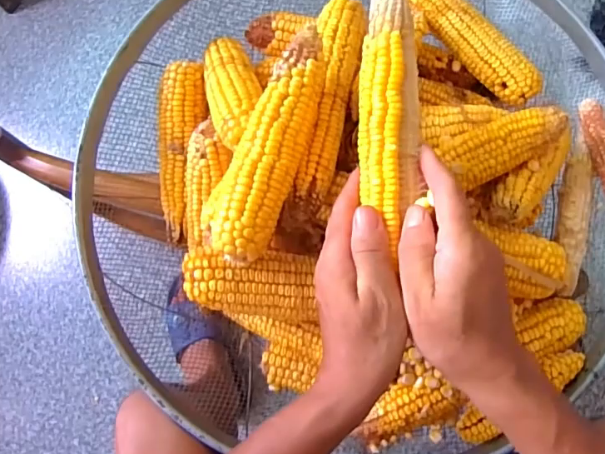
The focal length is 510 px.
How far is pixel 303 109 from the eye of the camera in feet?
1.169

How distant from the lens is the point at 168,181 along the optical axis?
0.457 metres

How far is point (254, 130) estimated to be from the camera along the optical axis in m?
0.352

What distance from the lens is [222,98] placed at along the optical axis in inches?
15.62

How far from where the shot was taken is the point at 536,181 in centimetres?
39.3

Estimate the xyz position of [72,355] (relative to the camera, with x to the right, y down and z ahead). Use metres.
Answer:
(-0.441, 0.234, 0.871)

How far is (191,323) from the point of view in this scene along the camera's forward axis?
2.633 feet

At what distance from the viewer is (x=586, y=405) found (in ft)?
2.526

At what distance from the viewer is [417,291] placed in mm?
296

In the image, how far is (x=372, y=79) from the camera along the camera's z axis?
0.325m
